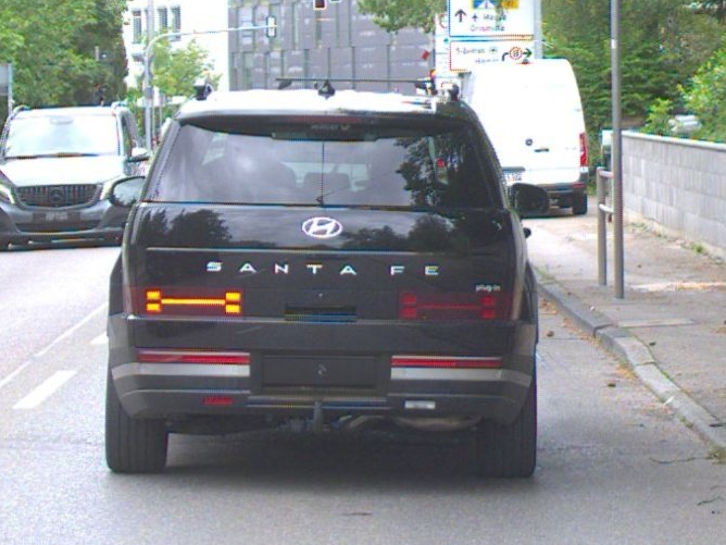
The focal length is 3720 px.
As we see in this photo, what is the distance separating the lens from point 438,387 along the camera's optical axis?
49.9 ft

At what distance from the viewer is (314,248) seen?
15138 mm

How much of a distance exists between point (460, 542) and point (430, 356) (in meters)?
1.25

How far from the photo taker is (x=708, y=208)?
147ft

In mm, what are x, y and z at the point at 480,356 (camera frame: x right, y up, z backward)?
(482, -338, -15216)

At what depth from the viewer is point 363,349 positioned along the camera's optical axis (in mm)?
15193

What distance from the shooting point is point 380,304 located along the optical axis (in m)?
15.2

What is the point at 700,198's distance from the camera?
46311 mm

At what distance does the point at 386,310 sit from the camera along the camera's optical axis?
1525 cm

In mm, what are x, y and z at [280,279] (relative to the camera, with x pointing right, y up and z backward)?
(-333, -28, -15151)

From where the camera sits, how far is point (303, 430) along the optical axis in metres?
15.9

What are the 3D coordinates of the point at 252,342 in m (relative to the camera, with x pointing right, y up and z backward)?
(-0.45, -0.28, -15.22)

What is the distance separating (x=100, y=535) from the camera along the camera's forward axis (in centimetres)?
1431
